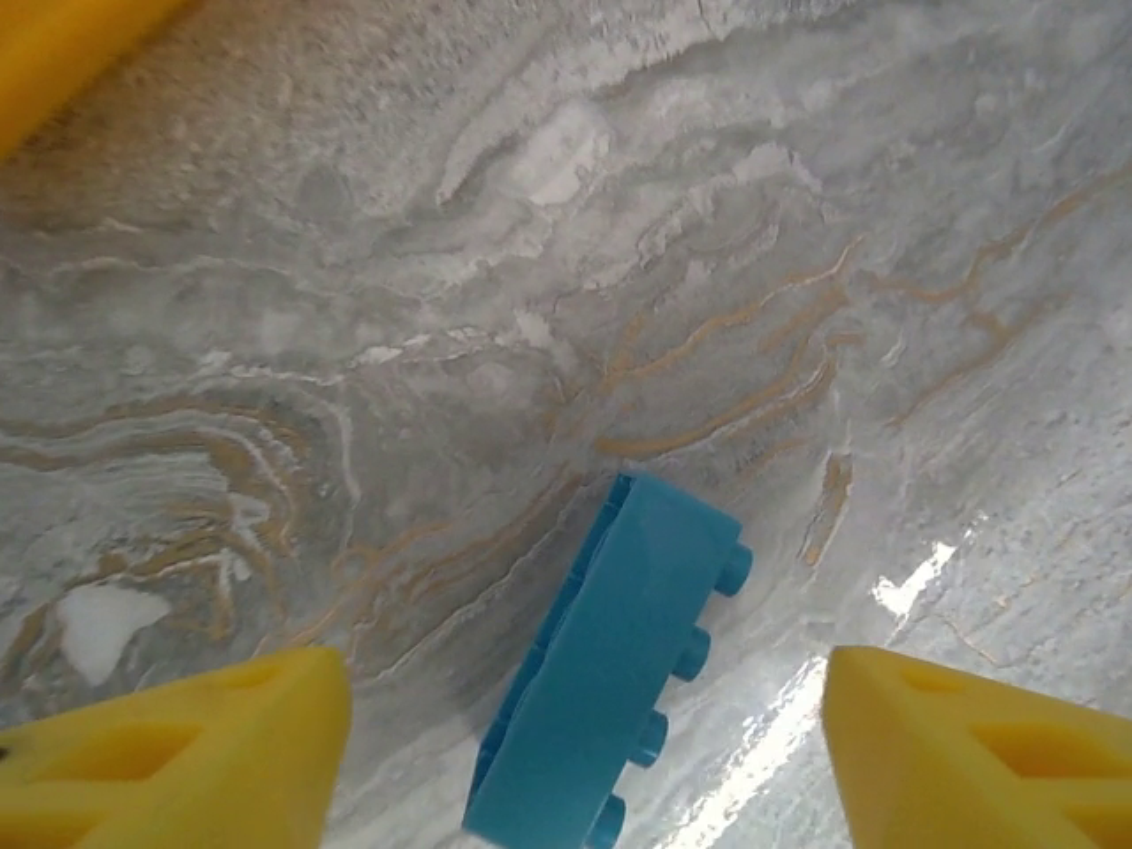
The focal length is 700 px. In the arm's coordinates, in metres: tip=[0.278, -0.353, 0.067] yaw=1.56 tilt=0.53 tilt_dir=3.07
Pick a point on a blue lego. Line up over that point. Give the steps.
Blue lego: pixel (619, 632)
Spot straight below the gripper: (581, 655)
Gap right in the picture ≈ 0.006 m
Gap up in the picture ≈ 0.003 m
Picture right, in the arm's axes = (cos(yaw), sin(yaw)) = (cos(1.56), sin(1.56)) = (0.011, 1.000)
Picture up, in the arm's axes = (-sin(yaw), cos(yaw)) = (-1.000, 0.011)
Move = gap right × picture right + gap up × picture up = 0.006 × (0.011, 1.000) + 0.003 × (-1.000, 0.011) = (-0.003, 0.006) m
Goal = tip + move = (0.278, -0.353) + (-0.003, 0.006) = (0.275, -0.347) m
Length of the move = √((-0.003)² + 0.006²) = 0.007 m
Already lined up (within 0.02 m)? 0.007 < 0.02, so yes
